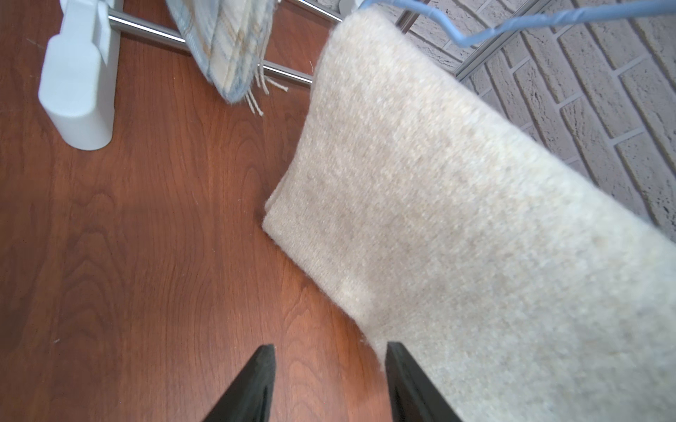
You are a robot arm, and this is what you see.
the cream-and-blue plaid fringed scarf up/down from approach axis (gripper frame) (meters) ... up by 0.13
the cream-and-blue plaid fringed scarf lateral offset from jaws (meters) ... left by 0.09
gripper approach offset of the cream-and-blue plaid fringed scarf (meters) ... 0.18
